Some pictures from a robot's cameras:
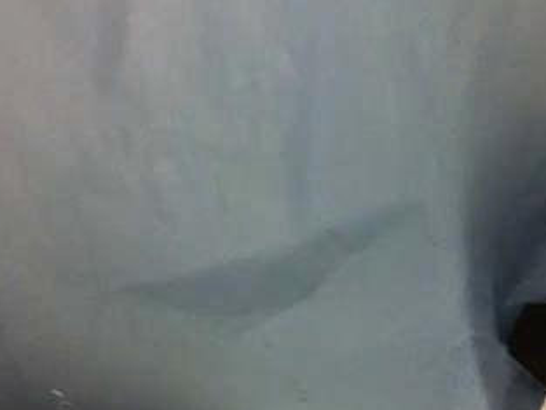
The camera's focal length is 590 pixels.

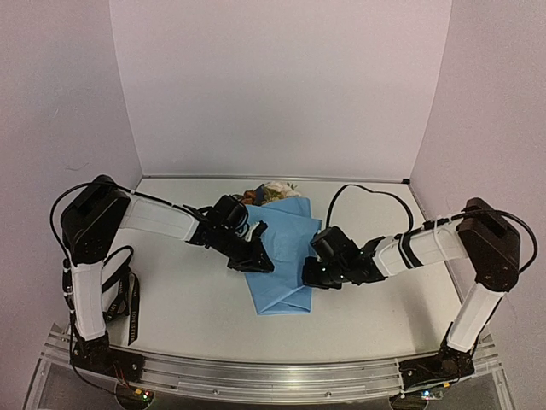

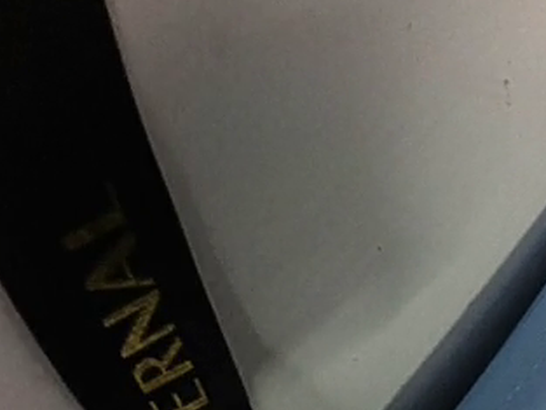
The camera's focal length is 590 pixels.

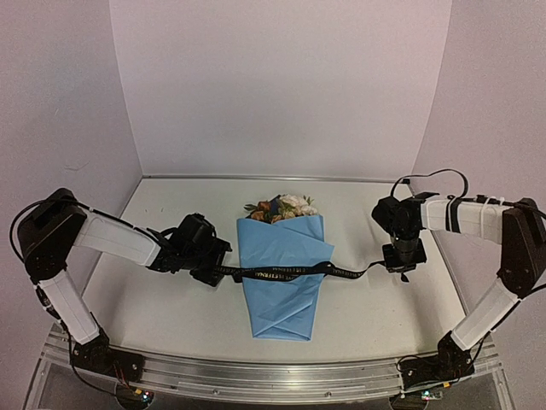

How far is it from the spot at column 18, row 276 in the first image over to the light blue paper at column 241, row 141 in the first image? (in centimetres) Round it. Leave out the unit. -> 5
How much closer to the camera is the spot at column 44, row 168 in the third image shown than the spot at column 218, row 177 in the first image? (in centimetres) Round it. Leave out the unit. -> 4
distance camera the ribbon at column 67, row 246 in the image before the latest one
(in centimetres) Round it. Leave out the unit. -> 7
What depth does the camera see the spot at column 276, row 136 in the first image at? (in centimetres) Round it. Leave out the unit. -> 12
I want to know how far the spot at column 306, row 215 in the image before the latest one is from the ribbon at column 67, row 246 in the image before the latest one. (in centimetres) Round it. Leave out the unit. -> 4
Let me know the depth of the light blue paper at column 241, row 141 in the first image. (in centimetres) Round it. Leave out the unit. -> 12
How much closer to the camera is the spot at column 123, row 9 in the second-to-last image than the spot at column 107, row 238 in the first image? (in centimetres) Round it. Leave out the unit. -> 4
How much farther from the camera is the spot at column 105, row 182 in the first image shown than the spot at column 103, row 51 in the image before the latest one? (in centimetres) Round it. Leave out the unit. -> 3
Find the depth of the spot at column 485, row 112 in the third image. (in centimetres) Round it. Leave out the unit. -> 12
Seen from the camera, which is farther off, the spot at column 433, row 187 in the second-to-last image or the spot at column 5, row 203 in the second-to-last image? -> spot at column 433, row 187 in the second-to-last image
